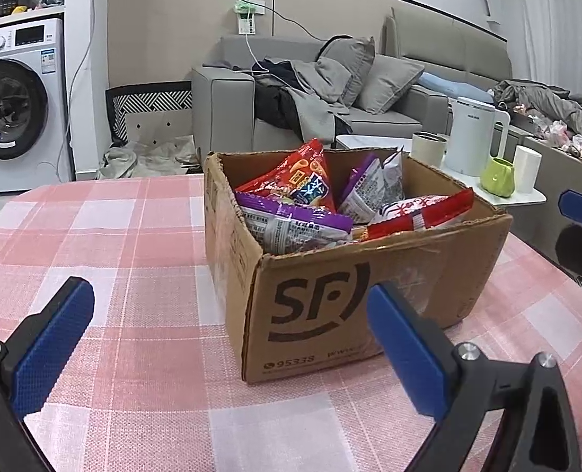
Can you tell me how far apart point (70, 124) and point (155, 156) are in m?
0.544

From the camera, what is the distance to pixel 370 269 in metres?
0.157

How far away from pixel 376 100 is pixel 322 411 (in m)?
1.732

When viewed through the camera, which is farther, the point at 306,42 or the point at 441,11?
the point at 441,11

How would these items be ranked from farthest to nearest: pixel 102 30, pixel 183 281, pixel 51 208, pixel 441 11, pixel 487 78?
pixel 487 78, pixel 441 11, pixel 102 30, pixel 51 208, pixel 183 281

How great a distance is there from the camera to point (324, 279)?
0.492 feet

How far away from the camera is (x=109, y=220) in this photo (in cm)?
32.8

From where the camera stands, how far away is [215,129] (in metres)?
1.217

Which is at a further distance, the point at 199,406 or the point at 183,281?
the point at 183,281

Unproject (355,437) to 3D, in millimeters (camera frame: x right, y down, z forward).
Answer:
(43, 120, 163)

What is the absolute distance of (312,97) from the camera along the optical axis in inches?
53.88

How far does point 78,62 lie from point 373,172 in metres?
1.396

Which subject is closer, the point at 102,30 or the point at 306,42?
the point at 102,30

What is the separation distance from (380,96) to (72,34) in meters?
1.574

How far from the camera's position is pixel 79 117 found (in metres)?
1.154

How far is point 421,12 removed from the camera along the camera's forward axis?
1933 mm

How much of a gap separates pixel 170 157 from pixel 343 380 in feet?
5.603

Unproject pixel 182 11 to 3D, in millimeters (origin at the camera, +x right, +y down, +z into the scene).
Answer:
(-585, -1288, 1470)

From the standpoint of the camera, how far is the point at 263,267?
13.7 cm

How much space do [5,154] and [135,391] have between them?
4.911ft

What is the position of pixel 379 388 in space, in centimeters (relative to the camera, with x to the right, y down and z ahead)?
(6.2, 10.2, 19.5)

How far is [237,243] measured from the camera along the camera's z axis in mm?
172

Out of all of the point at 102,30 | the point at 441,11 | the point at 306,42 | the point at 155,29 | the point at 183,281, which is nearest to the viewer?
the point at 183,281
